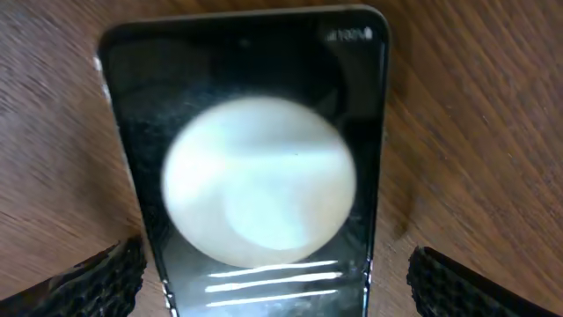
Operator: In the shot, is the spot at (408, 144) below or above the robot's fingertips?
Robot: above
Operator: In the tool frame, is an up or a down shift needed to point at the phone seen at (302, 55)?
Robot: up
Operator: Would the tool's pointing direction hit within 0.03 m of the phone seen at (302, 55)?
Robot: nope
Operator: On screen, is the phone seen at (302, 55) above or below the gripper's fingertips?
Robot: above
